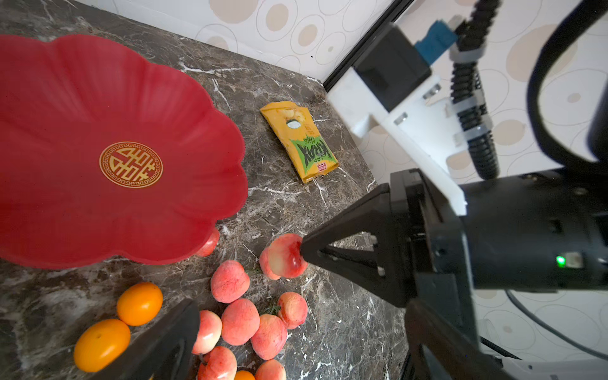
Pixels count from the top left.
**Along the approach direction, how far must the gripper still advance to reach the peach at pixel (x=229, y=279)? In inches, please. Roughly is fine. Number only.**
4

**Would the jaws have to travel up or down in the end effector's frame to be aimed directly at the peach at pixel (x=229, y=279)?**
down

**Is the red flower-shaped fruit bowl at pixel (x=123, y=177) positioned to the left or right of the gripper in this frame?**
left

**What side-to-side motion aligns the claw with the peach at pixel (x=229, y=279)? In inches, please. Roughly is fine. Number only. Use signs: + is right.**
-3

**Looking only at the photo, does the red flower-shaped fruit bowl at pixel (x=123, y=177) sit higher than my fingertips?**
yes

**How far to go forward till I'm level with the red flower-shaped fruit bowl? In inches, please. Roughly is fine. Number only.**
6

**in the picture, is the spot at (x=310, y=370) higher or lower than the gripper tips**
lower

